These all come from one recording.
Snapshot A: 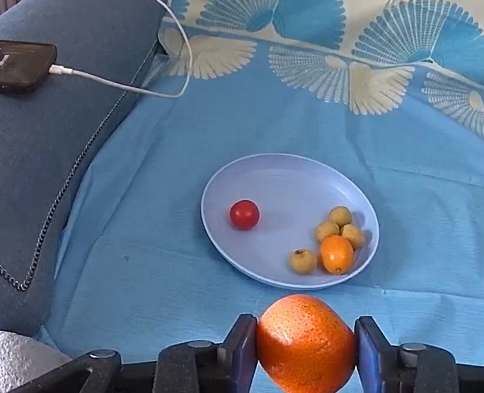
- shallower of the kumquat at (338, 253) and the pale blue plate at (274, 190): kumquat
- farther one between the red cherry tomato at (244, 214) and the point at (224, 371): red cherry tomato at (244, 214)
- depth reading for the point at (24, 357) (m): 0.28
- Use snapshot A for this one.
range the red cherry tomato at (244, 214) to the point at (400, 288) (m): 0.18
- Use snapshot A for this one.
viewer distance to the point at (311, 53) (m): 0.74
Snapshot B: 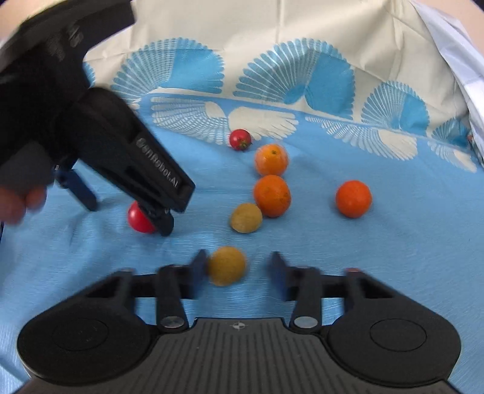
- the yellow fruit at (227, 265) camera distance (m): 0.14
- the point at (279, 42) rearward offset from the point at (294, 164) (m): 0.08
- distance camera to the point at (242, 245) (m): 0.17
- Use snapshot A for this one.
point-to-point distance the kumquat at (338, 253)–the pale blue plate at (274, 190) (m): 0.12
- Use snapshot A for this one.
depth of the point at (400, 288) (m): 0.43
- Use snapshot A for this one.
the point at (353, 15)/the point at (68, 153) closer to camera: point at (68, 153)
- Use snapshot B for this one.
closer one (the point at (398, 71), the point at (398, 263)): point at (398, 263)
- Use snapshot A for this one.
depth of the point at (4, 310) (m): 0.31
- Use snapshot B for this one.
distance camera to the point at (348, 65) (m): 0.36
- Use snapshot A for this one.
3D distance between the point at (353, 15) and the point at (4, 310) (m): 0.68
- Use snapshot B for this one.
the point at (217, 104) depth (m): 0.38
